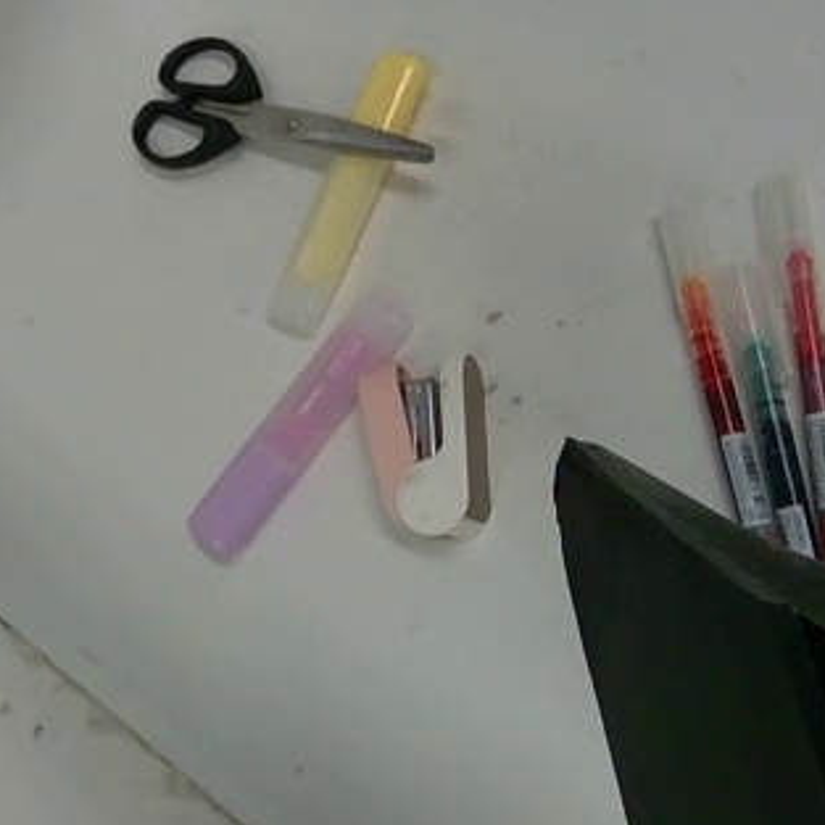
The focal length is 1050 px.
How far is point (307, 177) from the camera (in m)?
0.440
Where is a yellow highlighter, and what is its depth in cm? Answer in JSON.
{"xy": [388, 104], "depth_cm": 41.3}
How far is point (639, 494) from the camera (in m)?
0.118
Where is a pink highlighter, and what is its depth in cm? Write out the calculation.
Position in the image: (283, 446)
Edges: (204, 547), (398, 298)
Size in pixels = sqrt((398 - 204)**2 + (547 - 298)**2) = 316 px
Real size ~ 12.2 cm
Depth = focal length * real size / size in pixels = 1050 * 12.2 / 316 = 40.5 cm
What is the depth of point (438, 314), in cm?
39.6
